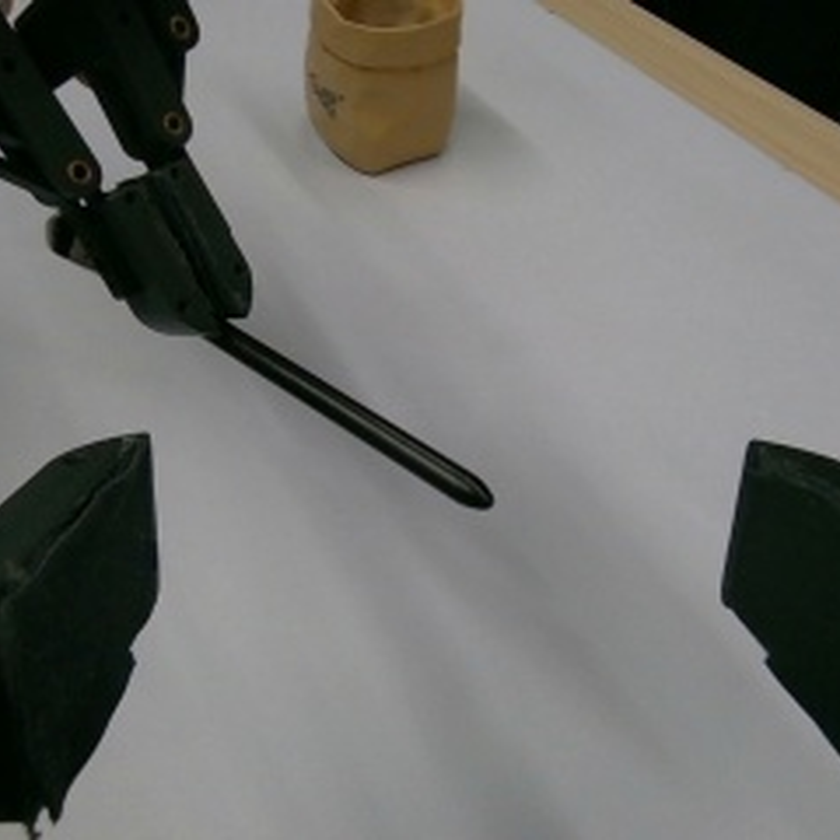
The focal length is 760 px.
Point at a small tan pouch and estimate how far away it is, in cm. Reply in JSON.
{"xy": [386, 43], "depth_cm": 33.9}
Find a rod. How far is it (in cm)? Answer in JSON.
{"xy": [446, 477], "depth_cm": 16.0}
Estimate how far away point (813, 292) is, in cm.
34.8
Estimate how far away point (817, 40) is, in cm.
134.4
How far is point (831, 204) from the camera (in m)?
0.388
